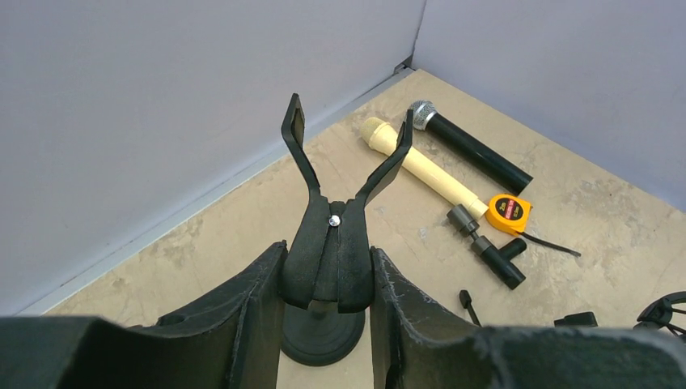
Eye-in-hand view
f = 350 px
depth reading for the surface at (187, 75) (cm): 40
the surface at (645, 76) camera depth (cm): 49
measured distance the surface at (187, 75) to the surface at (645, 76) (cm): 62
the surface at (4, 168) vs the surface at (95, 274) nearer: surface at (4, 168)
estimated depth of the surface at (361, 156) (cm): 58
the surface at (124, 193) depth value (cm): 43
Euclidean the surface at (361, 156)–the surface at (95, 274) (cm): 41
the surface at (69, 267) range from camera (cm): 43
